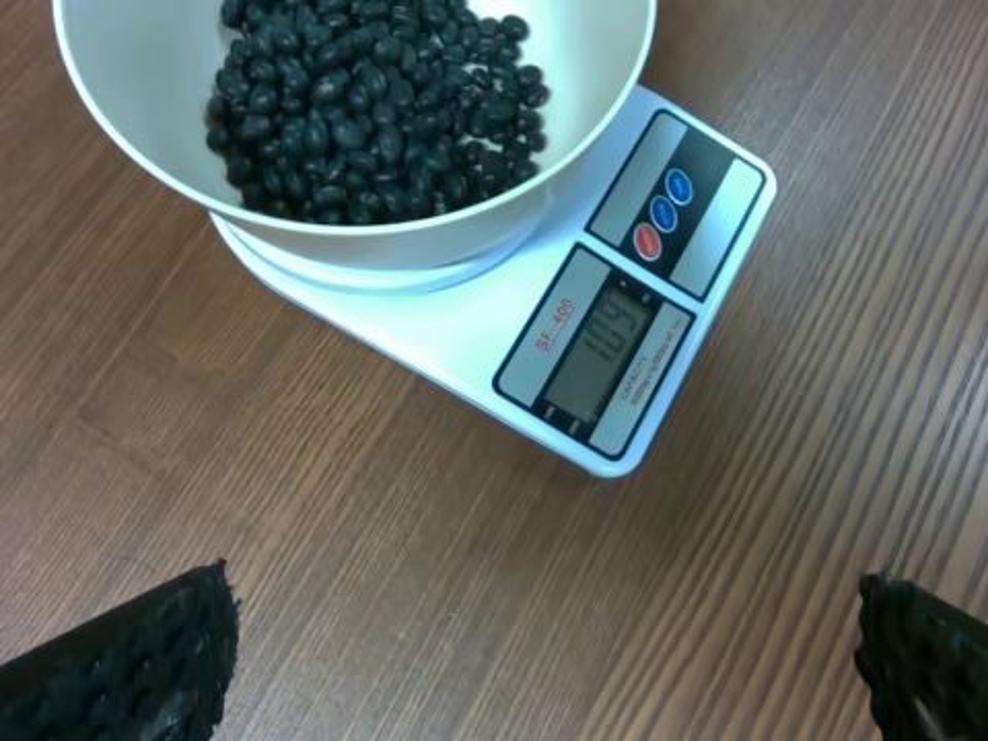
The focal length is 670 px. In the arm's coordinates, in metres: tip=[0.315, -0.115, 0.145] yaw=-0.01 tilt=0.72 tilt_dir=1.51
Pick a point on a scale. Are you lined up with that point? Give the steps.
Scale: at (552, 328)
Where the gripper would land if it went straight down: (538, 573)
Error right in the picture ≈ 0.004 m
Error up in the picture ≈ 0.089 m
Picture right, in the arm's axes = (cos(yaw), sin(yaw)) = (cos(-0.01), sin(-0.01)) = (1.000, -0.010)
Picture up, in the arm's axes = (-sin(yaw), cos(yaw)) = (0.010, 1.000)
Move = error right * picture right + error up * picture up = 0.004 * (1.000, -0.010) + 0.089 * (0.010, 1.000) = (0.005, 0.089) m
New position = tip + move = (0.315, -0.115) + (0.005, 0.089) = (0.320, -0.026) m
Length of the move = sqrt(0.005^2 + 0.089^2) = 0.089 m
Lined up (within 0.02 m)? 0.089 >= 0.02, so no
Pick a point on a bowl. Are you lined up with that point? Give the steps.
Bowl: at (145, 48)
Where the gripper would land if it went straight down: (538, 573)
Error right in the picture ≈ -0.126 m
Error up in the picture ≈ 0.157 m
Picture right, in the arm's axes = (cos(yaw), sin(yaw)) = (cos(-0.01), sin(-0.01)) = (1.000, -0.010)
Picture up, in the arm's axes = (-sin(yaw), cos(yaw)) = (0.010, 1.000)
Move = error right * picture right + error up * picture up = -0.126 * (1.000, -0.010) + 0.157 * (0.010, 1.000) = (-0.124, 0.158) m
New position = tip + move = (0.315, -0.115) + (-0.124, 0.158) = (0.191, 0.043) m
Length of the move = sqrt((-0.124)^2 + 0.158^2) = 0.201 m
Lined up (within 0.02 m)? 0.201 >= 0.02, so no
